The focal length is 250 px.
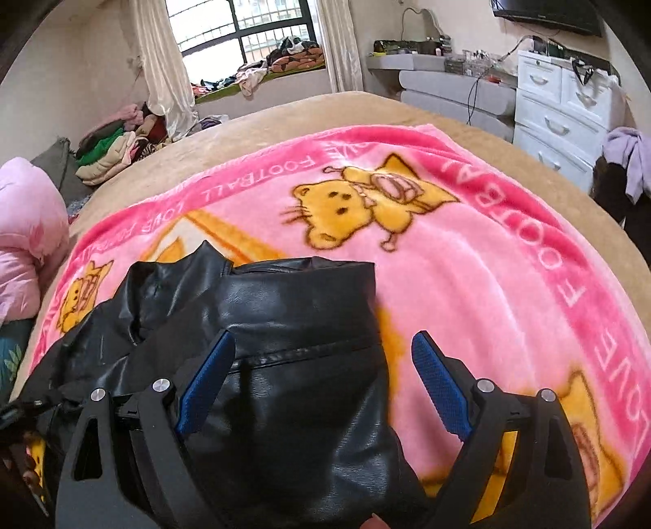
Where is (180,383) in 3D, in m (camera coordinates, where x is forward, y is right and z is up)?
(0.071, -0.050, -0.041)

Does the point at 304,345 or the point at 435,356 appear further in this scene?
the point at 304,345

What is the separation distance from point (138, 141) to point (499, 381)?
2.282 meters

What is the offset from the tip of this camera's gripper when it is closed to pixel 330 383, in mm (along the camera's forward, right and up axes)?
(13, 3, -35)

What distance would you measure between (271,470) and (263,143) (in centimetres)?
74.9

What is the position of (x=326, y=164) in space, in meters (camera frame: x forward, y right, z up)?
(0.423, 0.006, 0.185)

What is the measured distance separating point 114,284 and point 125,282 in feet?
0.395

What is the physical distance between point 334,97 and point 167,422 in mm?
1410

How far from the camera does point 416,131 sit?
0.426 metres

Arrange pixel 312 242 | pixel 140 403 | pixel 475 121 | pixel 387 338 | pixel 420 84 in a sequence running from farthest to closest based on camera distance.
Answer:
pixel 420 84 > pixel 475 121 > pixel 312 242 > pixel 387 338 > pixel 140 403

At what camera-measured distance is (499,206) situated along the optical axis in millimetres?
251

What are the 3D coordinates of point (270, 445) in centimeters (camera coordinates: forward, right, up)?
(12.0, -3.2, -10.7)

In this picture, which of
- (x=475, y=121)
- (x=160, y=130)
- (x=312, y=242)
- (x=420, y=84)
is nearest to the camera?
(x=312, y=242)

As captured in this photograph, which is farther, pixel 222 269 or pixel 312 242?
pixel 312 242

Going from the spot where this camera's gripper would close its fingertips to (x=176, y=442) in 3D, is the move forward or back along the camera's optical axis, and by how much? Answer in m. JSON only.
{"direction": "back", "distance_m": 0.085}

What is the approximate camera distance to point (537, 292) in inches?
6.68

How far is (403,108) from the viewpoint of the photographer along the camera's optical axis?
73.4 cm

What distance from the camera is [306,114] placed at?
867 mm

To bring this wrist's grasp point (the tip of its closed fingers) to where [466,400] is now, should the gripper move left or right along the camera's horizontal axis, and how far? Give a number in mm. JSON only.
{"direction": "right", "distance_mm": 46}

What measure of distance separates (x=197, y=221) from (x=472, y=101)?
59.70 inches

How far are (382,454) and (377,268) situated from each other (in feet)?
0.545

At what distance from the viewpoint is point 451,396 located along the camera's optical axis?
2.77 inches

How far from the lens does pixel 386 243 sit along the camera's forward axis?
25.7 centimetres

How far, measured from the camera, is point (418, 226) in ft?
0.856

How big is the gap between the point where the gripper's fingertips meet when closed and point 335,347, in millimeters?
32

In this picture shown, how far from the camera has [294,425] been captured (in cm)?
12.9

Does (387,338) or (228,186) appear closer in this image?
(387,338)
